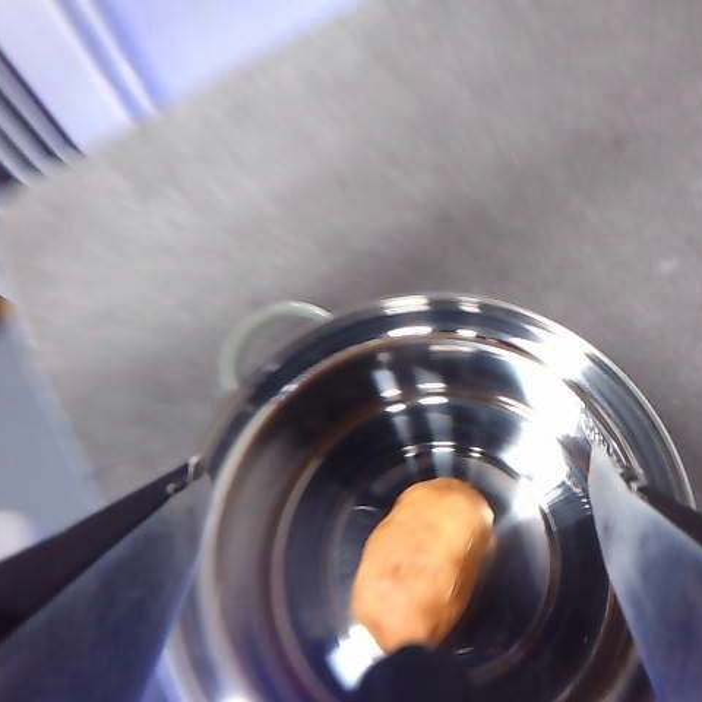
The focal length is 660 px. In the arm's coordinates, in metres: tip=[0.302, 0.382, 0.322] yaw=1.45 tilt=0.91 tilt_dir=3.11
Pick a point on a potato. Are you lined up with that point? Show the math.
Potato: pixel (421, 563)
Spot straight below the gripper: (448, 629)
Error right in the image ~ -0.010 m
Error up in the image ~ 0.027 m
Image right, in the arm's axes = (cos(yaw), sin(yaw)) = (cos(1.45), sin(1.45)) = (0.121, 0.993)
Image up, in the arm's axes = (-sin(yaw), cos(yaw)) = (-0.993, 0.121)
Move = error right * image right + error up * image up = -0.010 * (0.121, 0.993) + 0.027 * (-0.993, 0.121) = (-0.028, -0.007) m
Target = tip + move = (0.302, 0.382) + (-0.028, -0.007) = (0.274, 0.375) m
Length of the move = sqrt((-0.028)**2 + (-0.007)**2) = 0.029 m
Lined up (within 0.02 m)? 0.029 >= 0.02, so no
